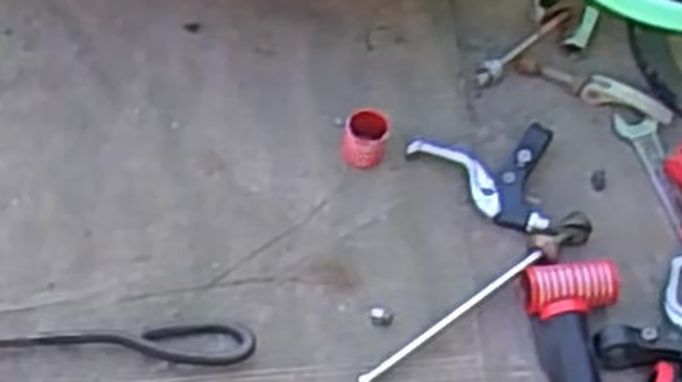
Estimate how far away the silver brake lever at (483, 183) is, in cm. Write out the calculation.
Opposite edges: (405, 148), (550, 147)
Physical size ≈ 10.8 cm
Size in the image = √((550 - 405)² + (148 - 147)²) = 145 px
Focal length ≈ 1090 px
Depth = focal length · physical size / size in the image = 1090 · 10.8 / 145 = 81.2 cm
